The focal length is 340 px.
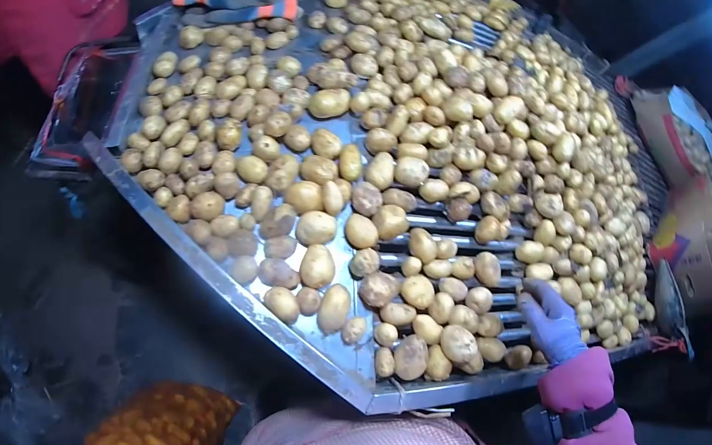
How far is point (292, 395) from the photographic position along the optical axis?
3.363 feet

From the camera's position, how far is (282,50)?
55.7cm

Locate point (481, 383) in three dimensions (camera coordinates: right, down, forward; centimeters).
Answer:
(17.5, 21.9, 41.2)

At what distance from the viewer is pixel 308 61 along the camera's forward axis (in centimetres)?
55.2

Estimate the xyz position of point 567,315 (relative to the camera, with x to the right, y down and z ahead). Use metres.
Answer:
(0.263, 0.106, 0.353)

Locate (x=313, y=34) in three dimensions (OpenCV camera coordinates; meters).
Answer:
(-0.086, -0.379, 0.603)

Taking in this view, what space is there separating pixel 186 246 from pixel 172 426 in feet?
1.68

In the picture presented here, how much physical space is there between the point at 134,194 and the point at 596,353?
0.61m

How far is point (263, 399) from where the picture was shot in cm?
101.4

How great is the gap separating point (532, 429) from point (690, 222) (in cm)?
80.2

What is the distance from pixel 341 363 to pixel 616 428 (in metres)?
0.36

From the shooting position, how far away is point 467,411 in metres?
1.13

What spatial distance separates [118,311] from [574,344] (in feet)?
4.00

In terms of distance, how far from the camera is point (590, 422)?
10.60 inches

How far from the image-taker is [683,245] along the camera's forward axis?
2.027ft

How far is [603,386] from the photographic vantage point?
0.920 feet

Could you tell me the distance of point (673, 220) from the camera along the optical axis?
2.149 feet

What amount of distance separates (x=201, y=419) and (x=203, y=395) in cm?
12.6
